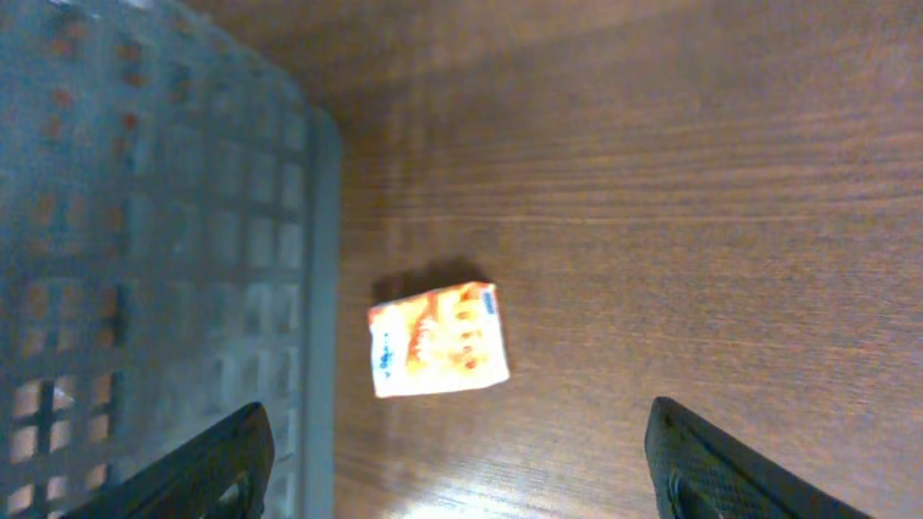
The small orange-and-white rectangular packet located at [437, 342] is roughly 5.4 centimetres across.
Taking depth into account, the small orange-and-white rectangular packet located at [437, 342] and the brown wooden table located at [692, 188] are 14.4 centimetres apart.
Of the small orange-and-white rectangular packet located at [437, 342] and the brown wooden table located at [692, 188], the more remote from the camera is the small orange-and-white rectangular packet.
